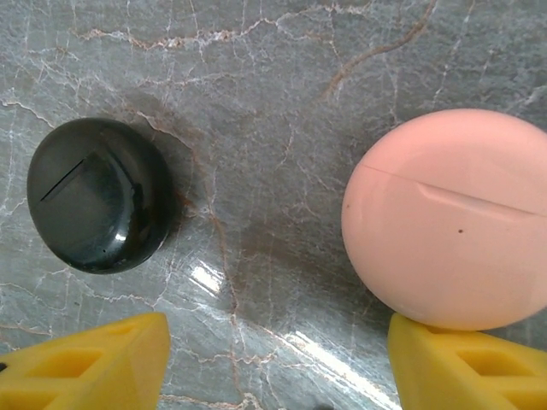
Q: The black case near (98, 195) width?
A: 1.9 inches
Q: Would you say the black case near (98, 195) or the pink case near (448, 218) is farther from the camera?
A: the black case
Q: In three-dimensional space, how far apart are the pink case near (448, 218) and the black case near (98, 195)?
A: 3.6 inches
